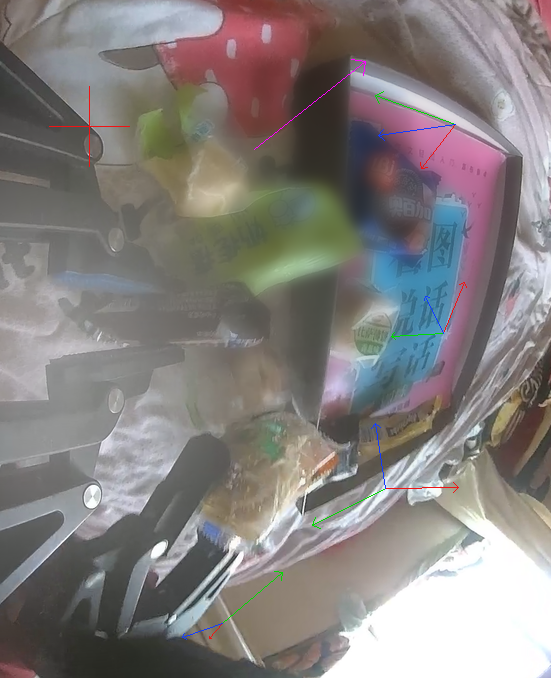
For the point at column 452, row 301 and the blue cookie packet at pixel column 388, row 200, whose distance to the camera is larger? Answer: The point at column 452, row 301 sits farther back.
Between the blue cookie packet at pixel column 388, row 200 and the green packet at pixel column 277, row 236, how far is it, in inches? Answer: approx 2.4 inches
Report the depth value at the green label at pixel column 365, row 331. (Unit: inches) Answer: I'd say 6.4 inches.
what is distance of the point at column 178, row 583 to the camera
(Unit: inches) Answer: Looks like 5.0 inches.
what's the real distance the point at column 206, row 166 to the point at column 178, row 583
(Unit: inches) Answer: Around 7.9 inches, point to point.
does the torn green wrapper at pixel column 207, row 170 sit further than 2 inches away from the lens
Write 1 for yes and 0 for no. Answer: 1
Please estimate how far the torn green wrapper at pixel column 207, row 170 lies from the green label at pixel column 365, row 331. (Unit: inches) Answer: Approximately 4.5 inches.
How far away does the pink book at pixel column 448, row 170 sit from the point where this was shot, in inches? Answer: It's roughly 6.9 inches from the lens.
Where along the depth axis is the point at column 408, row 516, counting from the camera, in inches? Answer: Estimated at 56.5 inches.
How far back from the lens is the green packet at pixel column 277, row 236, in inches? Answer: 4.5 inches from the camera.
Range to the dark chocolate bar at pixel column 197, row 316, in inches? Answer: Around 4.2 inches.
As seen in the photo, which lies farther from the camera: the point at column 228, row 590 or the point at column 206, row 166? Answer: The point at column 228, row 590 is farther.
